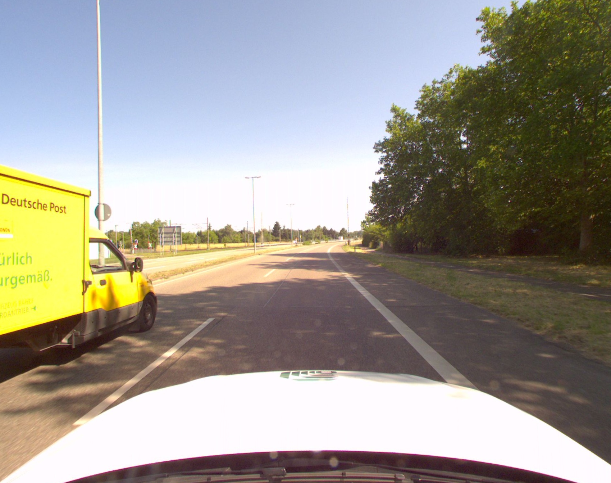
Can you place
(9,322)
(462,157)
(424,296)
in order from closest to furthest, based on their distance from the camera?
(9,322), (424,296), (462,157)

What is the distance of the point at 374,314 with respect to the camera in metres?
7.13

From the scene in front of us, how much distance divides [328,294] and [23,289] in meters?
7.41

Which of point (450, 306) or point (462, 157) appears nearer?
point (450, 306)

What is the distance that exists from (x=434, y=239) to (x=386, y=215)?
8.46m

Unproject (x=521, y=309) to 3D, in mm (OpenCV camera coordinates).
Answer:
(4312, 1332, 6991)

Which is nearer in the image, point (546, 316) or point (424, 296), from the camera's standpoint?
point (546, 316)

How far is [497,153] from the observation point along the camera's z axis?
22.8m

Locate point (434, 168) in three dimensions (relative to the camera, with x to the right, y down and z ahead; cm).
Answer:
(1069, -587, 2867)

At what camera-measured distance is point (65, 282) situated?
4026mm

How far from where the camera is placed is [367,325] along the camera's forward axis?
617 cm

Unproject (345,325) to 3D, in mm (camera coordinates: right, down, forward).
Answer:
(714, 1471, 6233)

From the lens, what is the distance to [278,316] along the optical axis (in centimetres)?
696

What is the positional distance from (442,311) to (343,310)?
2.02 meters

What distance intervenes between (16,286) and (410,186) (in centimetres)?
2964

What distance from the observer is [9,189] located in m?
3.17

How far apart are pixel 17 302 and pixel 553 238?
2931 centimetres

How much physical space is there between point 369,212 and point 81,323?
32.7 metres

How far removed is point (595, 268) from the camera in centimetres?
1661

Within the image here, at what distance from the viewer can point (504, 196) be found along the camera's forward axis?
57.6 feet

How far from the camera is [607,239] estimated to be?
1944 cm

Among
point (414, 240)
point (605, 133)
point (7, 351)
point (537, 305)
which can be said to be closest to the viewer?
point (7, 351)

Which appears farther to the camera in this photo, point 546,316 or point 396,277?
point 396,277
